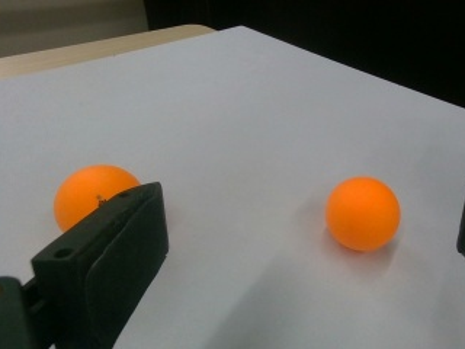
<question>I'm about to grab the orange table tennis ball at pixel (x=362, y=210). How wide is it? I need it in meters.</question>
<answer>About 0.038m</answer>
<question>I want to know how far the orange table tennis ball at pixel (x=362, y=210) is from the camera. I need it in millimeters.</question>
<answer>About 157mm</answer>
